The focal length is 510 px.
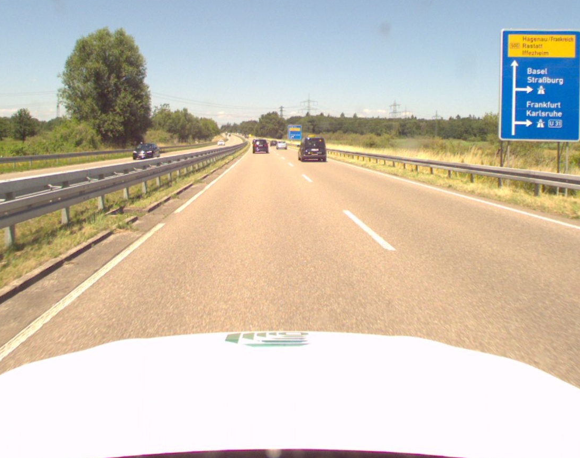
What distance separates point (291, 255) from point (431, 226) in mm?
3442

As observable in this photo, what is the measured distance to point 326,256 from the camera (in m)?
6.83

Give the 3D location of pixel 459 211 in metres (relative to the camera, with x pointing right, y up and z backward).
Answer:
(3.50, 0.41, -11.06)

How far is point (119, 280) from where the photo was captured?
18.7ft

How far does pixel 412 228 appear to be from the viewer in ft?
29.6

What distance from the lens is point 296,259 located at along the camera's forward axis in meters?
6.65

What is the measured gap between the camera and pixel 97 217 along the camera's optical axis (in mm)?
8958

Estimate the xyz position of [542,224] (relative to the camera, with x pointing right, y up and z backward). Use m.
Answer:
(4.41, 0.14, -9.44)

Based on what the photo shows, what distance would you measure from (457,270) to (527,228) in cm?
355

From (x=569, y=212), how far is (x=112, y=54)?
55.1m

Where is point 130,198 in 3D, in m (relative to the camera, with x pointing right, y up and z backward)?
(-3.88, 0.74, -12.28)

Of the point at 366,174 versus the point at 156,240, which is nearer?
the point at 156,240

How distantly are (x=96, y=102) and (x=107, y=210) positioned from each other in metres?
51.6

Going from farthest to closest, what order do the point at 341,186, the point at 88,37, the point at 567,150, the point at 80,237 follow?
the point at 88,37 → the point at 567,150 → the point at 341,186 → the point at 80,237

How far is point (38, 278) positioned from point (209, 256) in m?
2.06

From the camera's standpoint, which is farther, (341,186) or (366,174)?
(366,174)

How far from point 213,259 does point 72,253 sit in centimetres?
187

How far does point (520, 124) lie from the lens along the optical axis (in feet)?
53.7

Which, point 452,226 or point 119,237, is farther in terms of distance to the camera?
point 452,226

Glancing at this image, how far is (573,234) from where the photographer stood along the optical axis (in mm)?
8529

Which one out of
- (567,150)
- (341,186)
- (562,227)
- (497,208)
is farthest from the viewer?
(567,150)

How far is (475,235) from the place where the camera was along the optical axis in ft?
27.5

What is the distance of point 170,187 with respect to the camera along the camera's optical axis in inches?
615
